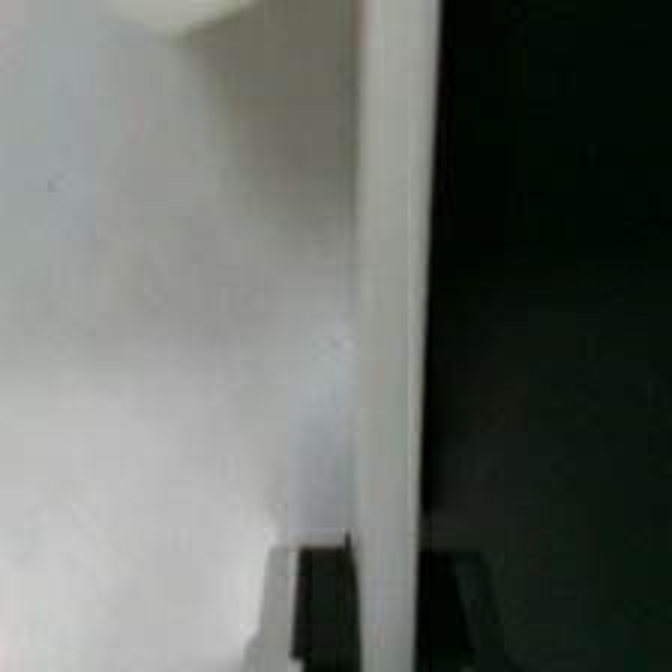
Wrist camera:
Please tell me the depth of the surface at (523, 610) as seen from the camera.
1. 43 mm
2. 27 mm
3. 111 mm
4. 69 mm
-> 3. 111 mm
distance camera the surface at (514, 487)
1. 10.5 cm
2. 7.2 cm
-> 1. 10.5 cm
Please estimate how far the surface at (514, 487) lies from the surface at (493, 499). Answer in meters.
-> 0.005 m
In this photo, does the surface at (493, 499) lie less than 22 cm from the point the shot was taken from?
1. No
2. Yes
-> 2. Yes
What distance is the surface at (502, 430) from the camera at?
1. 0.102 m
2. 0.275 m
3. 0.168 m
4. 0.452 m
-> 1. 0.102 m
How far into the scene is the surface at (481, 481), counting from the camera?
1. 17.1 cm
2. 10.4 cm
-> 2. 10.4 cm
